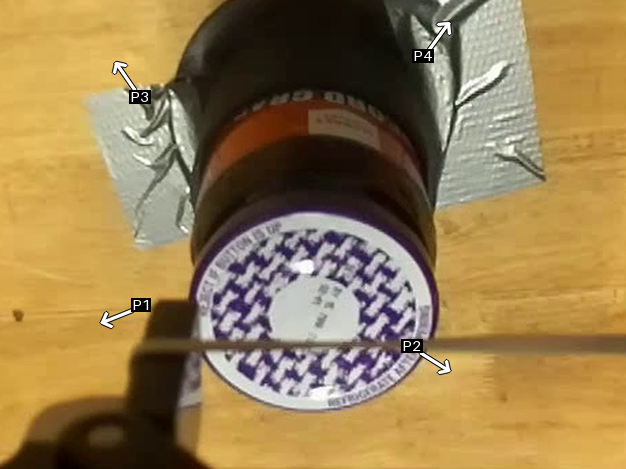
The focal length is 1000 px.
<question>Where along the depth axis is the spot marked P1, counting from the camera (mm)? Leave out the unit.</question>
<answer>428</answer>
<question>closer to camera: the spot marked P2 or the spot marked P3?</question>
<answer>spot marked P3</answer>
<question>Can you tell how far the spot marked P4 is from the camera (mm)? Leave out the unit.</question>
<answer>357</answer>
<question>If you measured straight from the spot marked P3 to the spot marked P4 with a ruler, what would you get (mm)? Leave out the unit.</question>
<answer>122</answer>
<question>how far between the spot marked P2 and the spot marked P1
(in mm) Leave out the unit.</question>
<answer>151</answer>
